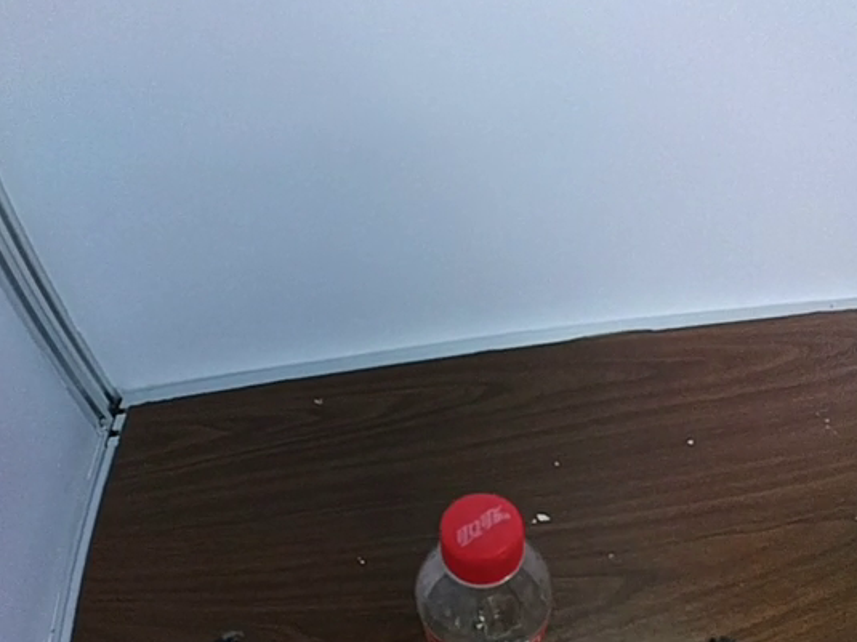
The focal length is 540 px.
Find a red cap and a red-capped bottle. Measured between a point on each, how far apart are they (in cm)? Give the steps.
Red cap: at (481, 524), depth: about 18.4 cm
Red-capped bottle: at (484, 583), depth: about 18.7 cm
Difference across the image: about 2.3 cm
Depth difference = 18.7 - 18.4 = 0.3 cm
Total distance = sqrt(difference across the image^2 + depth difference^2) = sqrt(2.3^2 + 0.3^2) = 2.3 cm
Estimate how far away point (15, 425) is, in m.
0.342
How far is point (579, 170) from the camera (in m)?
0.399
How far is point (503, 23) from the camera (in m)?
0.310
